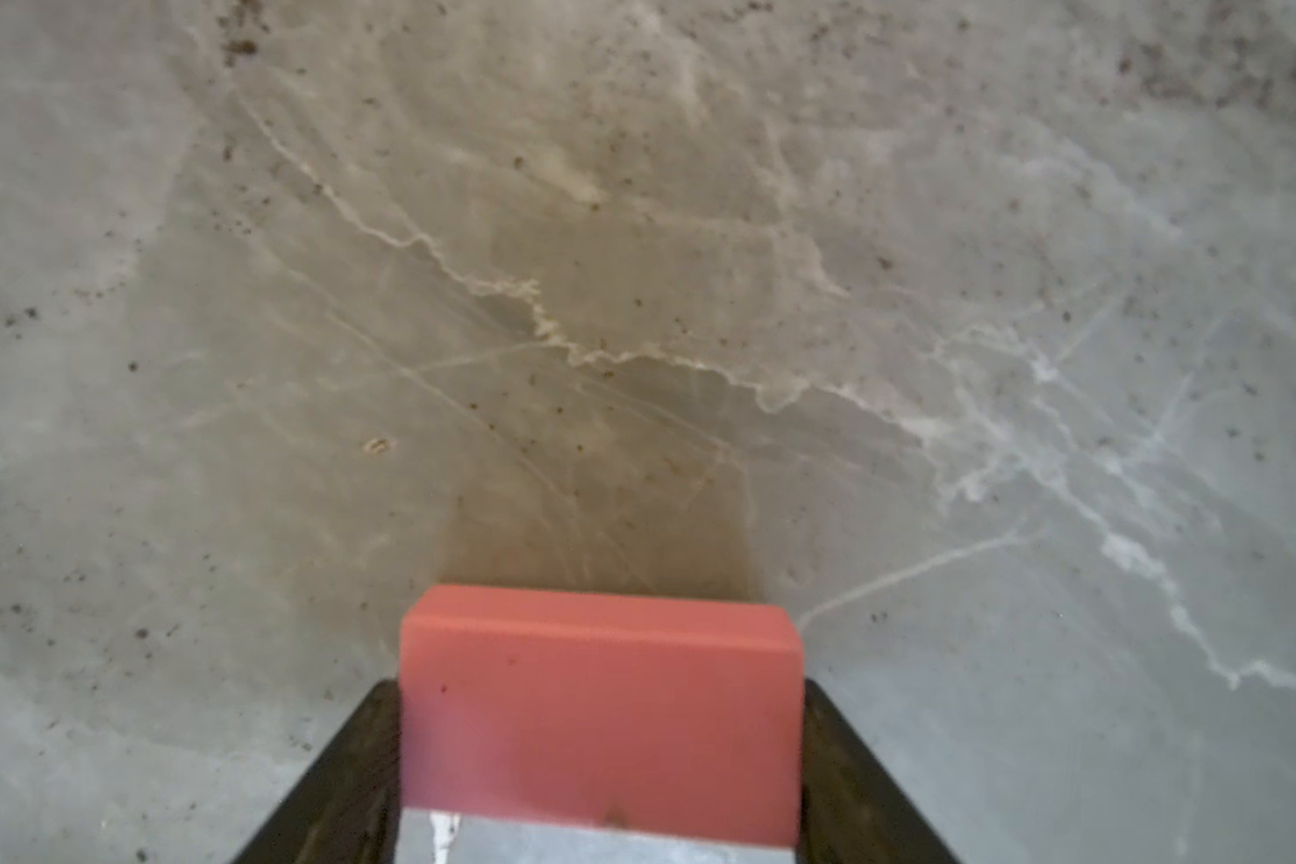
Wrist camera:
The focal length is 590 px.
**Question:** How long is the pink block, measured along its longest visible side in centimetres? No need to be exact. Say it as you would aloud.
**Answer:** Six centimetres

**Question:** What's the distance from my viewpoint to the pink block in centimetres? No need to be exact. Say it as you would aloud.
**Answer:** Nine centimetres

